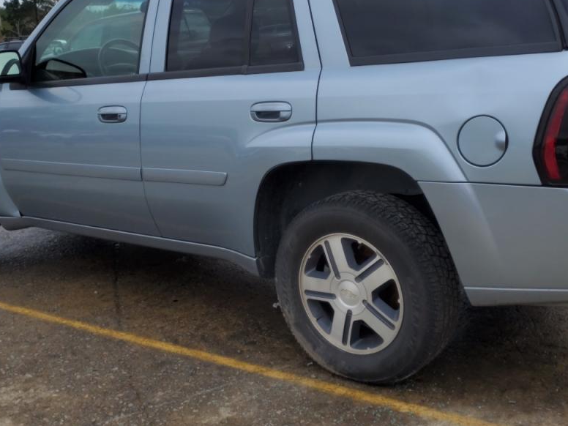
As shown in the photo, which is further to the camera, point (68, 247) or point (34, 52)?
point (68, 247)

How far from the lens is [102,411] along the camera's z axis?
3175mm

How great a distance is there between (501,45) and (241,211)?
4.43 ft

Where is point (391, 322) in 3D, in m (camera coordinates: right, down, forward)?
(0.42, 0.42, 3.08)

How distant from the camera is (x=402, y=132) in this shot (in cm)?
287

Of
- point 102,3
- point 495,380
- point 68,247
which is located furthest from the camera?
point 68,247

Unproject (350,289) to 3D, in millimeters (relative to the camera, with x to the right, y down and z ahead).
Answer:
(265, 304, 3167)

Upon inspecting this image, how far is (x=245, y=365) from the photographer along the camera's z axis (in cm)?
354

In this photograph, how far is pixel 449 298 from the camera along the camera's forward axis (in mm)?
2950

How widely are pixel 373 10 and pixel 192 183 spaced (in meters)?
1.16

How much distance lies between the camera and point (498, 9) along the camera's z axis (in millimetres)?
2746

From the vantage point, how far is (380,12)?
3.06m

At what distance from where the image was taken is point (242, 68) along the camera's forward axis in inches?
135

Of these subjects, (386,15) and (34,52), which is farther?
(34,52)

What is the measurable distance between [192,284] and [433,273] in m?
2.13

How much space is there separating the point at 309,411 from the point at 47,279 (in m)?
2.47

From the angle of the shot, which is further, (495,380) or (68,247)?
(68,247)

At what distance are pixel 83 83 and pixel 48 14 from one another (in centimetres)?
72

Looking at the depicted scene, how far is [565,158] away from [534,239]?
31cm

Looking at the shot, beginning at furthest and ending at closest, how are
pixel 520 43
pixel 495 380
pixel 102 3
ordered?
1. pixel 102 3
2. pixel 495 380
3. pixel 520 43

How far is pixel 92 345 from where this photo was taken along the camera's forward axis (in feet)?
12.6

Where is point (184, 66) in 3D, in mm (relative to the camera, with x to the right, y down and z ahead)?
(-474, -696, 3688)

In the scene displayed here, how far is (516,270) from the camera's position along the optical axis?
2.79 metres
